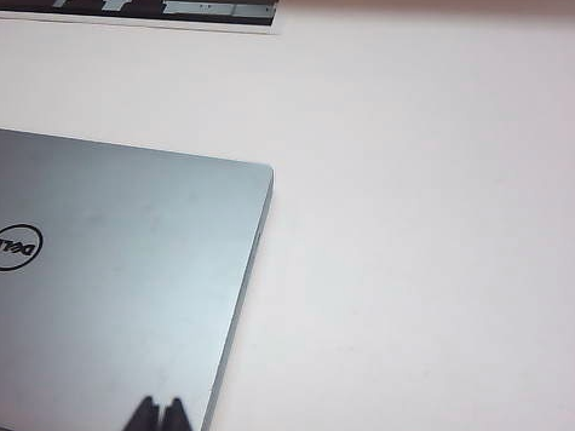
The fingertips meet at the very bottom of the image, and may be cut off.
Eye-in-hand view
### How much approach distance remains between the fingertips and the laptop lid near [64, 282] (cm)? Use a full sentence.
The forward distance from the fingertips along the approach axis to the laptop lid near [64, 282] is 22 cm.

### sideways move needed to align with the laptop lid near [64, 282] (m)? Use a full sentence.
To line the gripper up with the laptop lid near [64, 282], it needs to move 0.09 m to the left.

